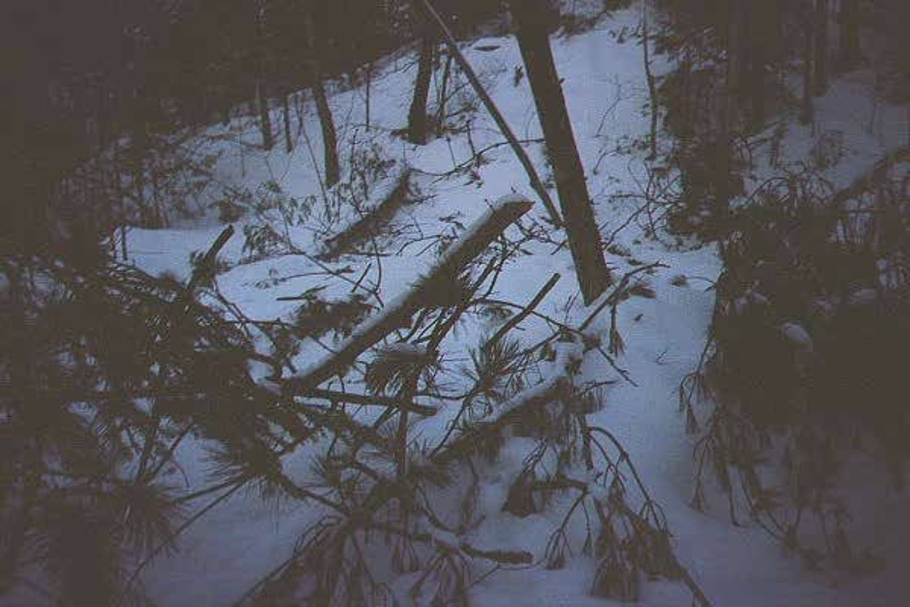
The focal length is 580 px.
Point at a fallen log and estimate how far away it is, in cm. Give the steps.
Location: (416, 293)
Edges: (291, 393), (525, 199)
Span in the image = √((525 − 291)² + (393 − 199)²) = 304 px
Actual span ≈ 150.0 cm
Depth = focal length × actual span ÷ span in the image = 580 × 150.0 ÷ 304 = 286.2 cm
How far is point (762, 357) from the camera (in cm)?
295.4
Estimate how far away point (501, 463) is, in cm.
309.9
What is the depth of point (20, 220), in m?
2.608
